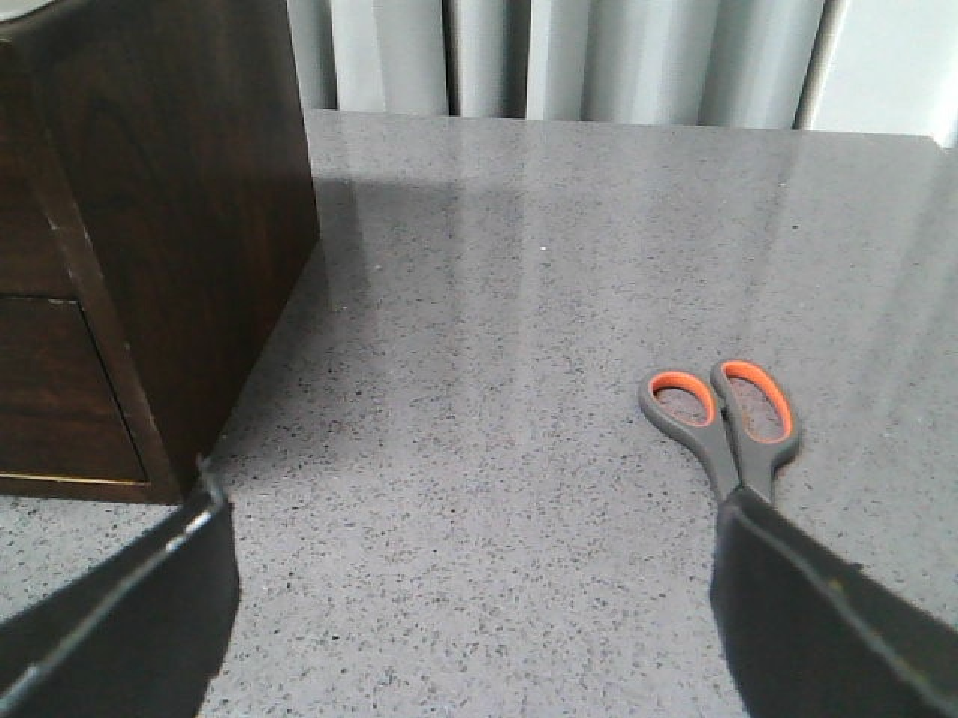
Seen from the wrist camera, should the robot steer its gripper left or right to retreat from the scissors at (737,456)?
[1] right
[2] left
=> 2
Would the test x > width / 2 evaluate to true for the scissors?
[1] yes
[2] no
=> 1
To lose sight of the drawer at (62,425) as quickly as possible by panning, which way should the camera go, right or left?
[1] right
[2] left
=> 1
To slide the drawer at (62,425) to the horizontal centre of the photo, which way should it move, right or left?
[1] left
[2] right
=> 2
